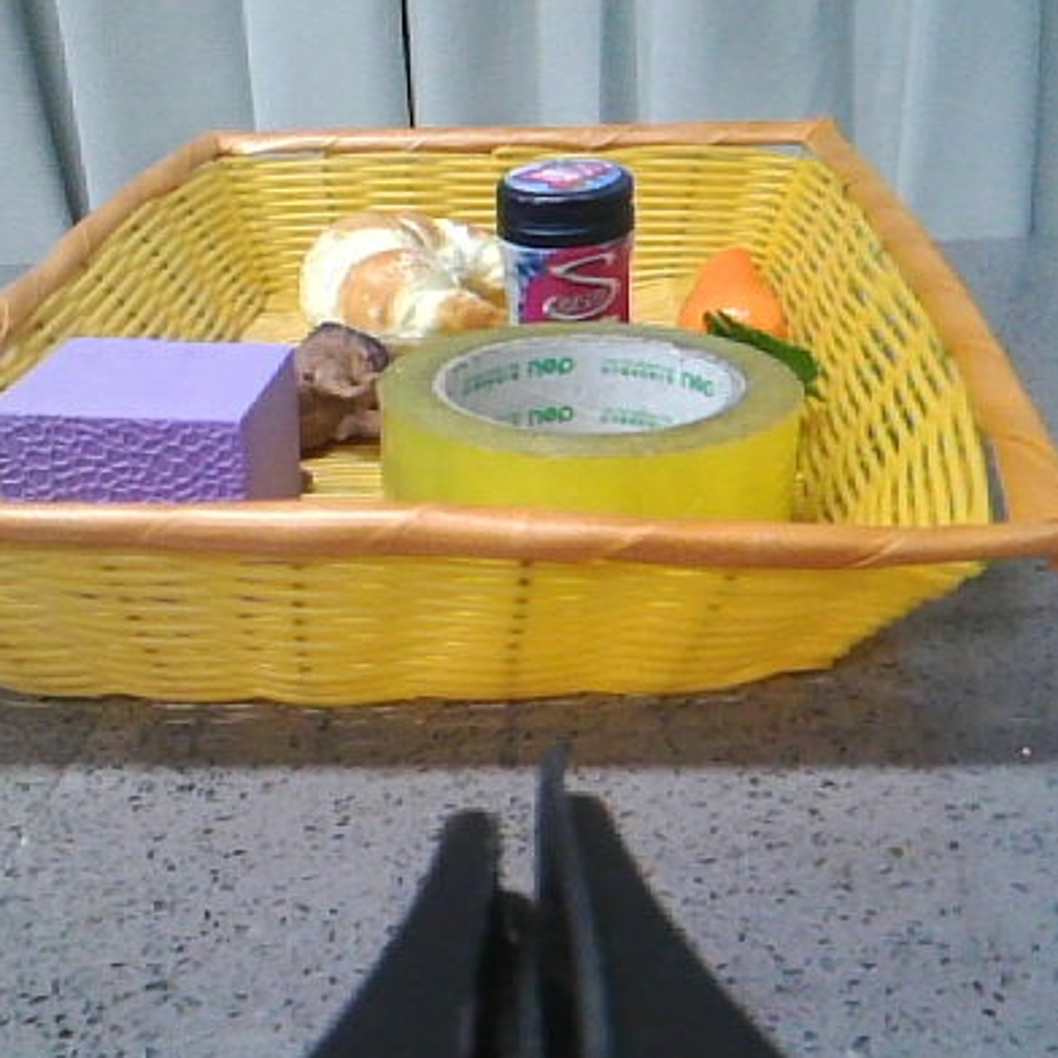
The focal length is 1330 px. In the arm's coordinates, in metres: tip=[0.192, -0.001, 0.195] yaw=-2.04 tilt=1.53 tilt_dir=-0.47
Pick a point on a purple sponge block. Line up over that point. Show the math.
Purple sponge block: at (120, 419)
Going straight down, the gripper lands: below the picture
Gap right in the picture: about -0.096 m
Gap up in the picture: about 0.206 m
Picture right, in the arm's axes = (cos(yaw), sin(yaw)) = (cos(-2.04), sin(-2.04)) = (-0.452, -0.892)
Picture up, in the arm's axes = (-sin(yaw), cos(yaw)) = (0.892, -0.452)
Move = gap right * picture right + gap up * picture up = -0.096 * (-0.452, -0.892) + 0.206 * (0.892, -0.452) = (0.227, -0.007) m
Goal = tip + move = (0.192, -0.001) + (0.227, -0.007) = (0.419, -0.008) m
Distance to move = sqrt(0.227^2 + (-0.007)^2) = 0.227 m
Lined up before the move (within 0.02 m)? 0.227 >= 0.02, so no
